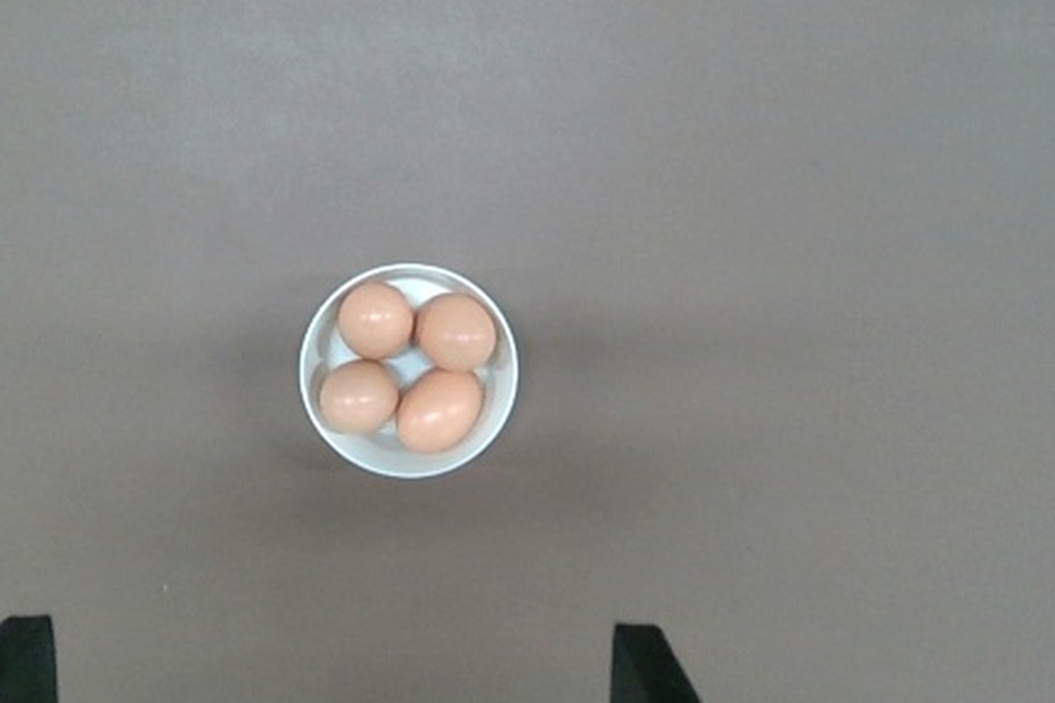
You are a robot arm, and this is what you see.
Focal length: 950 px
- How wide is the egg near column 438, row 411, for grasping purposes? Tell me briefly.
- Probably around 45 millimetres.
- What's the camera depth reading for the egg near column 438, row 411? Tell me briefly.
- 517 millimetres from the camera.
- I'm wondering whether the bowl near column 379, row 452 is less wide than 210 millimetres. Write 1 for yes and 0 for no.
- 1
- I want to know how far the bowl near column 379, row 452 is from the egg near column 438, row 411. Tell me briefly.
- ~43 millimetres
